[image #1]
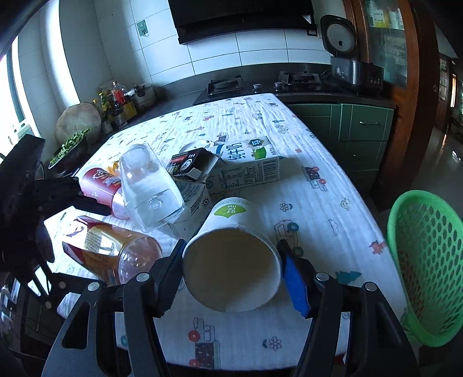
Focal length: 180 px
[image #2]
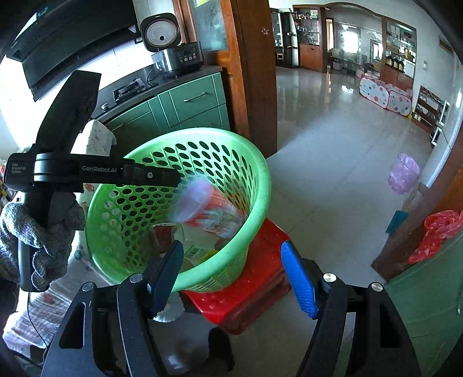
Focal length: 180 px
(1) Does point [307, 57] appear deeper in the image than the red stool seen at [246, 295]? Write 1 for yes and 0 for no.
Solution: 1
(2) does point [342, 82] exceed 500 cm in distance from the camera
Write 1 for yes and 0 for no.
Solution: 0
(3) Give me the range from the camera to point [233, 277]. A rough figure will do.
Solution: 32 cm
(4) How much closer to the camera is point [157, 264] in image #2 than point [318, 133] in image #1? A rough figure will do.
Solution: 67 cm
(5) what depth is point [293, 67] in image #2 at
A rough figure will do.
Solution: 376 cm
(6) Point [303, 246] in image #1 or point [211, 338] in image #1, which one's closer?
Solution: point [211, 338] in image #1
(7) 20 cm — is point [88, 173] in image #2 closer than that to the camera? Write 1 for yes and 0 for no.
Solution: 1
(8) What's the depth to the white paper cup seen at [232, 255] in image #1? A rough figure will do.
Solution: 11 cm
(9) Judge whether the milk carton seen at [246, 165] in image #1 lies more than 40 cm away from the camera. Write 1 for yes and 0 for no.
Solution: 0
